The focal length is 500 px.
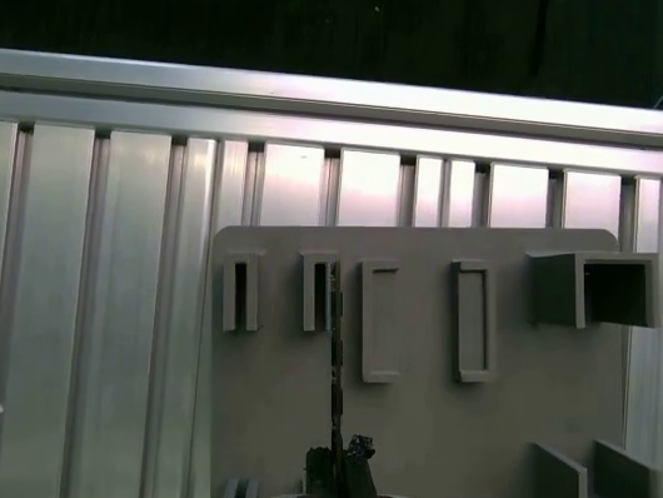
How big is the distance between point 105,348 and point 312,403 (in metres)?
0.106

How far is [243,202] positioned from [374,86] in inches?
3.56

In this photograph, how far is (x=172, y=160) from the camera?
25.2cm

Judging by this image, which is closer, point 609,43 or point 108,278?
point 108,278

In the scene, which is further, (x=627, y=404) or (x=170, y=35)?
(x=170, y=35)

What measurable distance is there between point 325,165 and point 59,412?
0.183 meters

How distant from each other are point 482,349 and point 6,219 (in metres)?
0.244

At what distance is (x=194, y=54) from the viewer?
1066 millimetres

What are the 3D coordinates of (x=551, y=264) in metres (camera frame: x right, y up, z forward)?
(0.103, -0.007, 0.237)

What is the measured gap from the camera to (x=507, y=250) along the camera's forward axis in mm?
255

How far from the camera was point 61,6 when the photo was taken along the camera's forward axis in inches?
41.47

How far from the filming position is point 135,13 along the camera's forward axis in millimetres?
1063

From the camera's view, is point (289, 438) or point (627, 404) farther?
point (627, 404)

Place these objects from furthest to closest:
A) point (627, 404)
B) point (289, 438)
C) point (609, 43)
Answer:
point (609, 43) > point (627, 404) > point (289, 438)

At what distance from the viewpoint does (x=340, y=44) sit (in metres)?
1.096

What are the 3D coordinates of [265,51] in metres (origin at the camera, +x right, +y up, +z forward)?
(-0.144, 0.428, 1.079)

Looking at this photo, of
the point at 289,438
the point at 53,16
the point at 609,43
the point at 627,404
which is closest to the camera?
the point at 289,438

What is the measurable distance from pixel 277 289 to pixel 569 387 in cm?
15.6

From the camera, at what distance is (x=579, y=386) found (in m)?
0.254

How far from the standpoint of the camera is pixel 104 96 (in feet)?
0.827

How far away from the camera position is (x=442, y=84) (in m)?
1.113

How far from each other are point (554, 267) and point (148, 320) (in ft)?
0.645

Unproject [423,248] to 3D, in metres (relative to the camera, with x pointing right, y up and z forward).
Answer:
(0.046, 0.000, 0.251)
